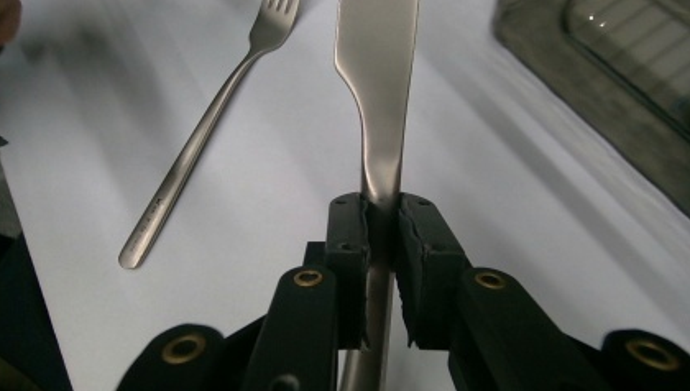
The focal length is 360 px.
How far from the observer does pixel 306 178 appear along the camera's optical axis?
0.171 meters

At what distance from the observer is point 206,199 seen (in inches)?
7.07

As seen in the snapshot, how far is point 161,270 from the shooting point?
175 mm

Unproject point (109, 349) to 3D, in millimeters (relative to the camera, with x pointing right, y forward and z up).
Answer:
(-114, 170, -74)

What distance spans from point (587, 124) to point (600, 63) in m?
0.033

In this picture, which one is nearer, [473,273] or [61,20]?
[473,273]

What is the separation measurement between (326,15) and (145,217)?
0.469 ft

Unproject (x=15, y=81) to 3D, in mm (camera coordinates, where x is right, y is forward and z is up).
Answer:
(-213, 228, 74)

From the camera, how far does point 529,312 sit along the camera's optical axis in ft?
0.185

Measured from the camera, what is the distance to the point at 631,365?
0.048 meters

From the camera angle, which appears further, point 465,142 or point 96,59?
point 96,59

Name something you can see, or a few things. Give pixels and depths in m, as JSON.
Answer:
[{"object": "plain steel knife", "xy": [377, 82], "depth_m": 0.084}]

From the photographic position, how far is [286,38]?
0.634 ft

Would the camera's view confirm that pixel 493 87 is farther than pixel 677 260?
Yes

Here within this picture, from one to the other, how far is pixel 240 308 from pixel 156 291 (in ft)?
0.149

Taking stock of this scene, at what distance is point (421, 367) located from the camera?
141mm

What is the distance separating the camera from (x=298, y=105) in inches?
7.17

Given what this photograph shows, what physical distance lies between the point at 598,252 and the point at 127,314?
21.1 cm
